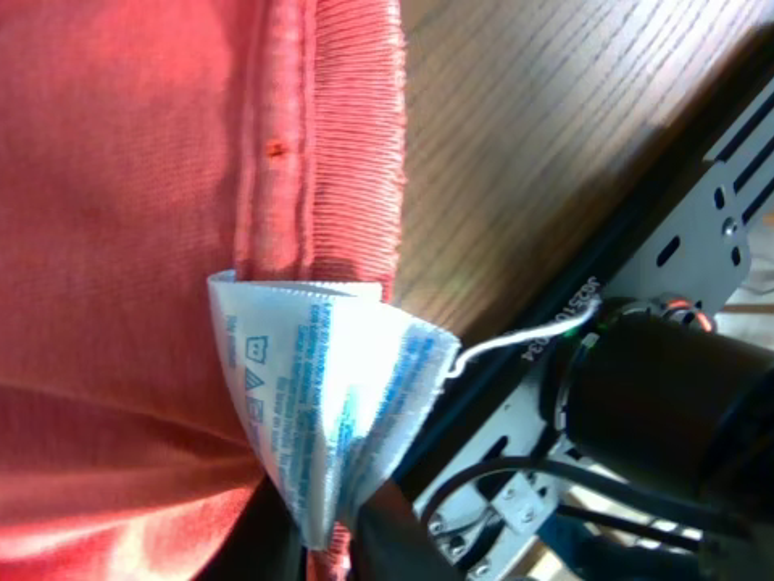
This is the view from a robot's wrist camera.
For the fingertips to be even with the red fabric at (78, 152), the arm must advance 6.4 centimetres.
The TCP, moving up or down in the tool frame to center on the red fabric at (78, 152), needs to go 4.6 centimetres up.
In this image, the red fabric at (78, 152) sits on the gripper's left.
